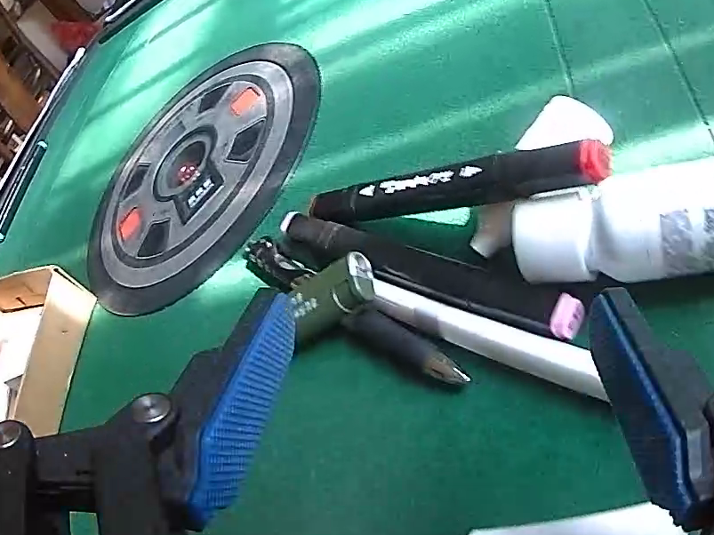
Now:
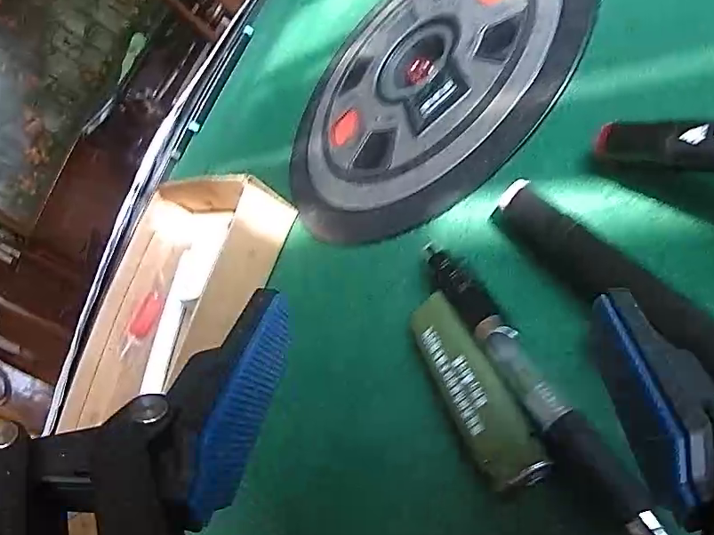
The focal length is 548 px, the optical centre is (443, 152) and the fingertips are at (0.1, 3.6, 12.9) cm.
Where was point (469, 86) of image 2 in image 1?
[223, 181]
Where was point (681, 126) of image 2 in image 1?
[361, 186]
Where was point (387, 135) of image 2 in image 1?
[163, 226]
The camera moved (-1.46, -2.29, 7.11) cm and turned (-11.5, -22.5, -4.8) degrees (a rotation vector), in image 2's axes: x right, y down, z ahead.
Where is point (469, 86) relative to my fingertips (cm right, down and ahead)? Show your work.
In image 1: (223, 181)
Lens distortion: too large to triangulate
Depth ≈ 27.2 cm
Right of the camera = (x - centre x) × depth / focal length = (469 - 443) × 27.2 / 548 = 1.3 cm
Down from the camera = (y - centre y) × depth / focal length = (86 - 152) × 27.2 / 548 = -3.3 cm
From the fingertips = (right, down, depth) - fingertips = (1.3, -3.3, 27.2) - (0.1, 3.6, 12.9) = (1.2, -6.9, 14.3) cm
Between the fingers? no
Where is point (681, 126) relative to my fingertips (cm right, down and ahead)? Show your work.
In image 1: (361, 186)
Lens distortion: too large to triangulate
Depth ≈ 15.1 cm
Right of the camera ≈ 7.0 cm
Down from the camera ≈ -0.8 cm
From the fingertips = (right, down, depth) - fingertips = (7.0, -0.8, 15.1) - (0.1, 3.6, 12.9) = (6.9, -4.4, 2.2) cm
Between the fingers? no
